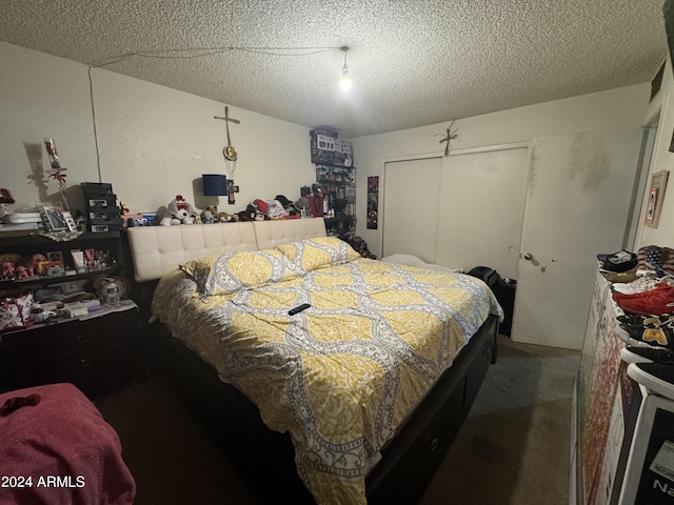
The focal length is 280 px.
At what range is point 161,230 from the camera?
2.34 m

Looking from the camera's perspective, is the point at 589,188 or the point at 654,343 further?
the point at 589,188

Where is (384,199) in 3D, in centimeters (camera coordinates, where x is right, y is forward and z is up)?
(71, 412, 79)

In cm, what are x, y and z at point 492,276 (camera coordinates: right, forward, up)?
(175, 313, -27)

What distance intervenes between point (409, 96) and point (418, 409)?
263 centimetres

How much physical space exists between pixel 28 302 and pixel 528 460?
315 cm

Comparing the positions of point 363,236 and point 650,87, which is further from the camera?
point 363,236

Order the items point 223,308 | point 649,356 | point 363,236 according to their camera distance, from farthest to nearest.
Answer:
1. point 363,236
2. point 223,308
3. point 649,356

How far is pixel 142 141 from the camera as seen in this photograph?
94.6 inches

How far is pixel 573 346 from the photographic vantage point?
2.79m

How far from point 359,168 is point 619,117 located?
112 inches

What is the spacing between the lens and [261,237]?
302cm

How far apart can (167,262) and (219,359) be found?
1.27m

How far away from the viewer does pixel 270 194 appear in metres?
3.40

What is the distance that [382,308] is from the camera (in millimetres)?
1752

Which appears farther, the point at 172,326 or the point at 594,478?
the point at 172,326

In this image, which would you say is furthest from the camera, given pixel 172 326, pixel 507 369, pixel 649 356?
pixel 507 369

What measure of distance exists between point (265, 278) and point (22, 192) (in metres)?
1.76

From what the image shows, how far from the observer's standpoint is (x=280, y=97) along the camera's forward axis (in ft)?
8.84

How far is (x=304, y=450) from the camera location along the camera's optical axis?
3.36ft

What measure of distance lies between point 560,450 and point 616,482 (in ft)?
4.29

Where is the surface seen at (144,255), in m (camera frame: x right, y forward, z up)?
(-1.56, 2.26, -0.02)

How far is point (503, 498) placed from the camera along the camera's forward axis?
1.39 metres
